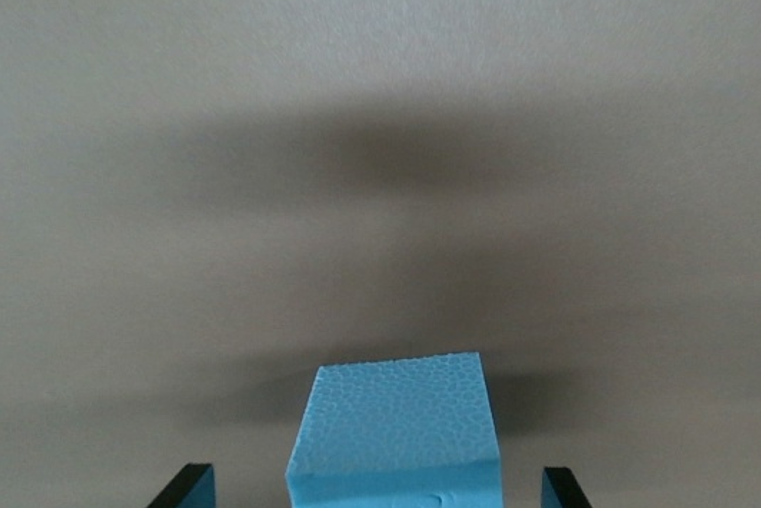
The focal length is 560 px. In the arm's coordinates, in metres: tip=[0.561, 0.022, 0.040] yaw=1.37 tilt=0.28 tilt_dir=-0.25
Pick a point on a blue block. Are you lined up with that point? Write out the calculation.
Blue block: at (398, 477)
Going straight down, the gripper lands at: (380, 477)
Offset right in the picture ≈ 0.006 m
Offset up in the picture ≈ 0.019 m
Picture right, in the arm's axes = (cos(yaw), sin(yaw)) = (cos(1.37), sin(1.37)) = (0.199, 0.980)
Picture up, in the arm's axes = (-sin(yaw), cos(yaw)) = (-0.980, 0.199)
Move = offset right × picture right + offset up × picture up = 0.006 × (0.199, 0.980) + 0.019 × (-0.980, 0.199) = (-0.017, 0.010) m
New position = tip + move = (0.561, 0.022) + (-0.017, 0.010) = (0.544, 0.032) m
Length of the move = √((-0.017)² + 0.010²) = 0.01972 m
Lined up (within 0.02 m)? 0.01972 < 0.02, so yes
